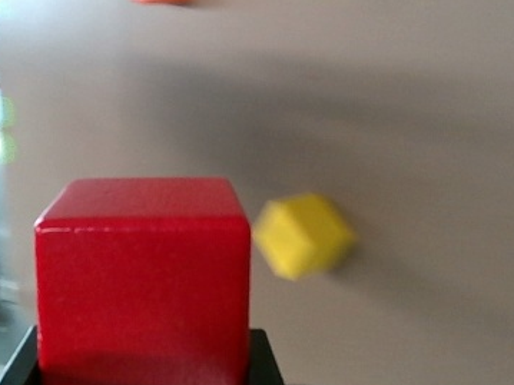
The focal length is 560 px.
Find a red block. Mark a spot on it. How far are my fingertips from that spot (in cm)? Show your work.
Where the fingertips would meet: at (153, 358), depth ≈ 16.4 cm
Red block: at (143, 258), depth ≈ 12.7 cm
Forward = object depth − fingertip depth = 12.7 − 16.4 = -3.7 cm
Right of the fingertips ≈ 0.0 cm
Down from the fingertips ≈ -3.7 cm
Total distance = √(forward² + right² + down²) = √((-3.7)² + 0.0² + (-3.7)²) = 5.2 cm
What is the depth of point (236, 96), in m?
0.57
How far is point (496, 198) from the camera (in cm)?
35.0
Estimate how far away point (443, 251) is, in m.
0.39
